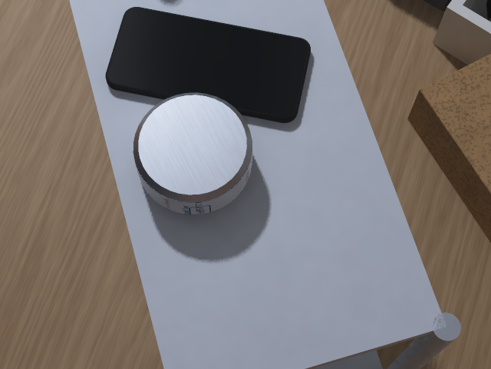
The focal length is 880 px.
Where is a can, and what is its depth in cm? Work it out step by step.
Location: (193, 153)
Endpoints: (192, 93), (192, 214)
Apparent span = 214 - 93 = 121 px
Physical span: about 8.8 cm
Distance = focal length * physical span / apparent span = 880 * 8.8 / 121 = 64.0 cm
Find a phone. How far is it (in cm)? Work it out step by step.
Location: (209, 62)
Endpoints: (114, 45), (304, 82)
Apparent span = sqrt((304 - 114)^2 + (82 - 45)^2) = 194 px
Physical span: about 15.0 cm
Distance = focal length * physical span / apparent span = 880 * 15.0 / 194 = 68.0 cm
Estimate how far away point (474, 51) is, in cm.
96.7
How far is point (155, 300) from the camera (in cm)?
61.8
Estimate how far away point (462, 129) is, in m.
0.889
